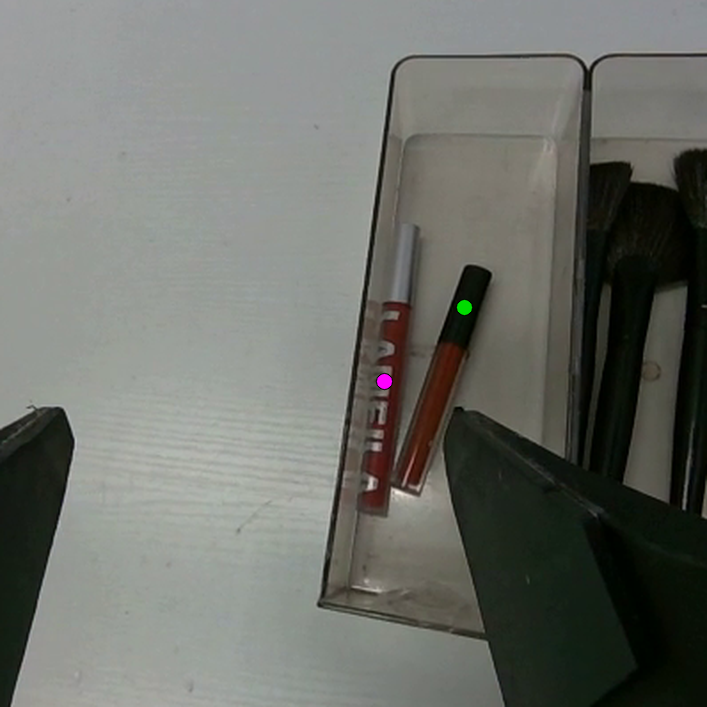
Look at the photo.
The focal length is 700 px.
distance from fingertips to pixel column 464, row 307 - 188 mm
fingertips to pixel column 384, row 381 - 166 mm
